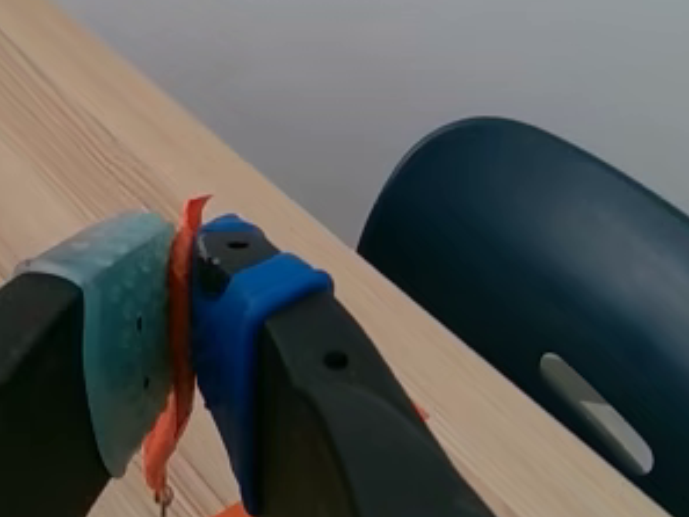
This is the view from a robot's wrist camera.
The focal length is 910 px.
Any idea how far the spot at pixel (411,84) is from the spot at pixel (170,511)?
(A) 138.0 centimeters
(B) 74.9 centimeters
B
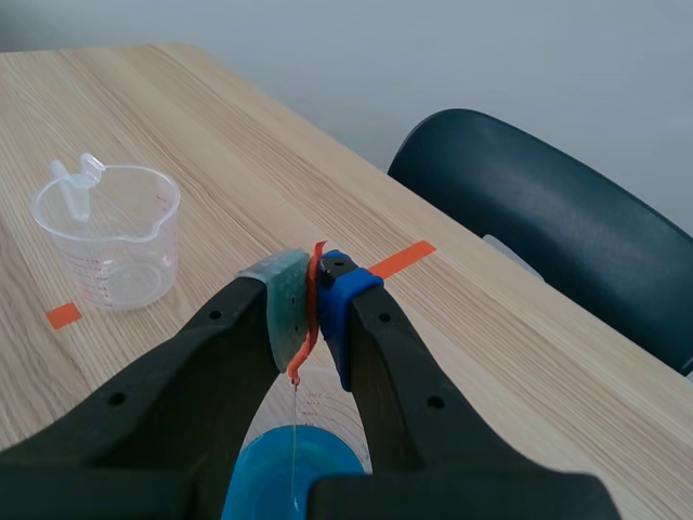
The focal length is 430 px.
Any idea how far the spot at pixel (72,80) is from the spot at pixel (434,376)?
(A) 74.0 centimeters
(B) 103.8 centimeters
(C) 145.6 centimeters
A
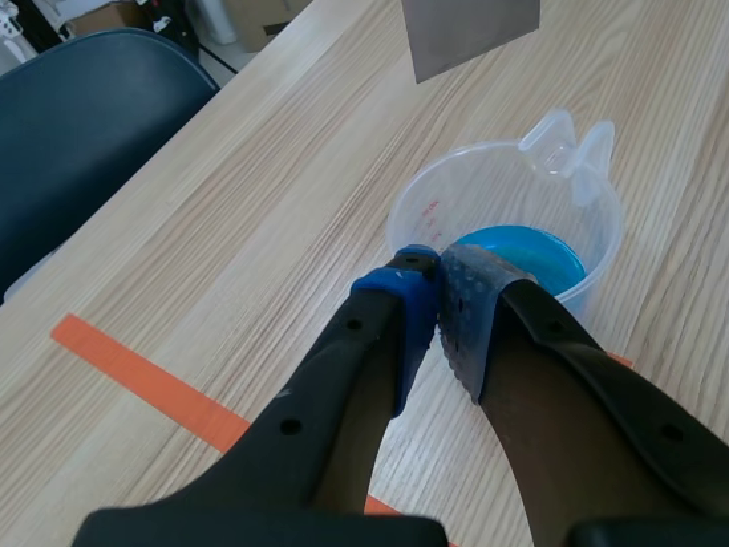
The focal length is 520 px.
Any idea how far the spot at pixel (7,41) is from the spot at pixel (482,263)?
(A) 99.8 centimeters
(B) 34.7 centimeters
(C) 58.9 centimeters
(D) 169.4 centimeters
D
